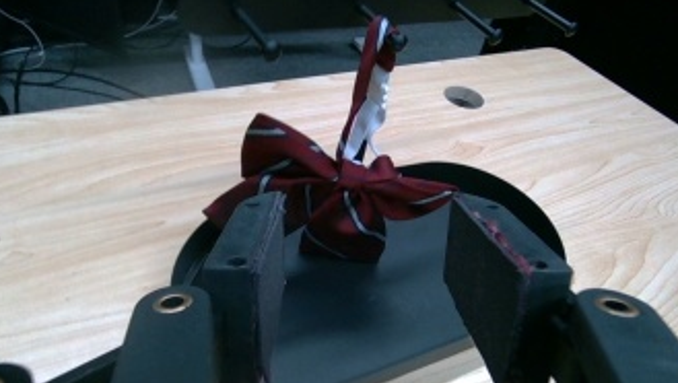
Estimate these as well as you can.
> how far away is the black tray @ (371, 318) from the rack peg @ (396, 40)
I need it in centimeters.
18.8 cm
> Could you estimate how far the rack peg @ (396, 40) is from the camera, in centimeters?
21.2 cm
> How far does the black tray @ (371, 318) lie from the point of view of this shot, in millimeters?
312 mm
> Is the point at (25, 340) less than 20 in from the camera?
yes
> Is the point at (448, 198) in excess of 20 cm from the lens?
yes
